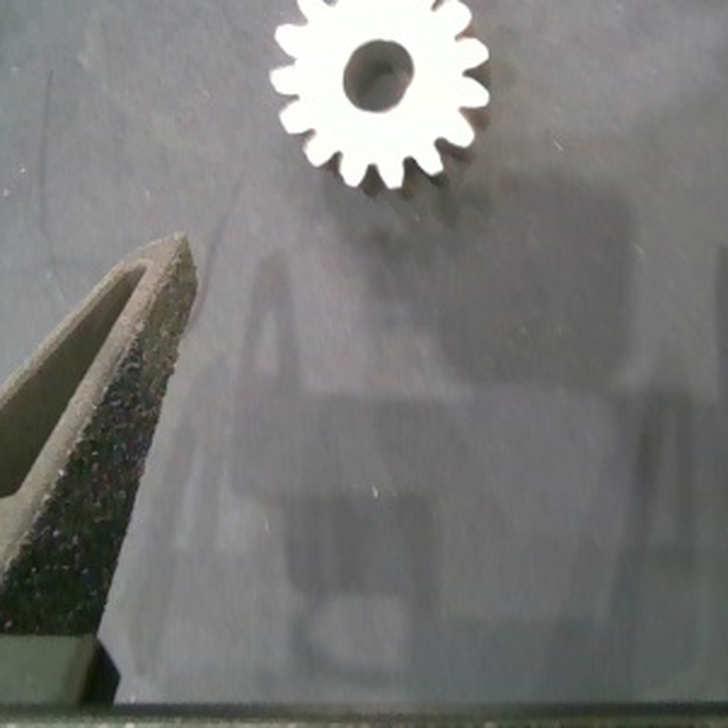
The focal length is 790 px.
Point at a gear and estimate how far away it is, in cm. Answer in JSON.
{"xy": [378, 83], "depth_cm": 16.1}
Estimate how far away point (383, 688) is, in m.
0.187
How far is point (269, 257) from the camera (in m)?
0.182
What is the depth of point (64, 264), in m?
0.187
